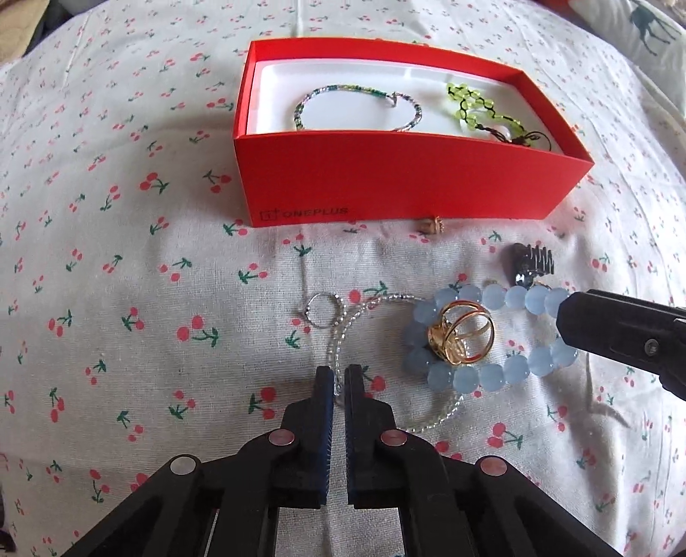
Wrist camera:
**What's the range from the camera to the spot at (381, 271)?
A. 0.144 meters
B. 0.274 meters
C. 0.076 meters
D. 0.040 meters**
A

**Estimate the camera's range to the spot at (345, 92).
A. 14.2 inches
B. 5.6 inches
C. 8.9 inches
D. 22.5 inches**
B

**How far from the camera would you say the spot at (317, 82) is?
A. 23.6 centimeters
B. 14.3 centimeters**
B

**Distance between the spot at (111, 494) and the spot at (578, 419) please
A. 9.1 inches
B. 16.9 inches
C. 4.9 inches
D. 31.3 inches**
A

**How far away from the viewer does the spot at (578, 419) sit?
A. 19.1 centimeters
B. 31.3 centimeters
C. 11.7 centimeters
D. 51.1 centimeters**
C

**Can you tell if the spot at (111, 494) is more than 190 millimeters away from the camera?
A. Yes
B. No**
B

